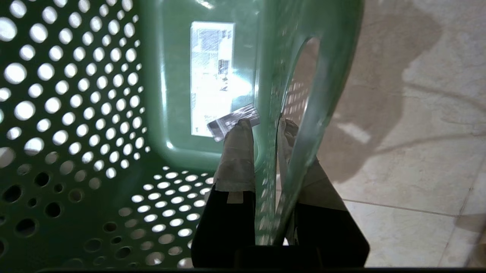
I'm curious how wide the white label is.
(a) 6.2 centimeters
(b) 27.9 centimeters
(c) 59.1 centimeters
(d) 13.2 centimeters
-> a
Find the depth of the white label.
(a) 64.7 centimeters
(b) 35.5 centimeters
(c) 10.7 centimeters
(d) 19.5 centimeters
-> b
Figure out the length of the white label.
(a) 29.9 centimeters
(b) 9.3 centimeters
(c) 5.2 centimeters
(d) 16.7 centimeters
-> d
